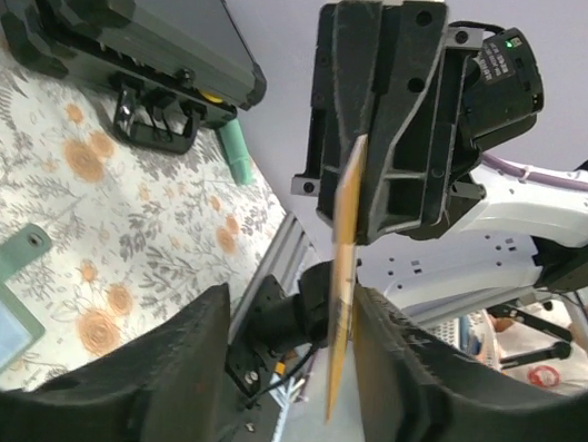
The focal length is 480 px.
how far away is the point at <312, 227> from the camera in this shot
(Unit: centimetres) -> 89.2
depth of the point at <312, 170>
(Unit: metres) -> 0.258
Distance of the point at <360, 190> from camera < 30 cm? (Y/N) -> Y.
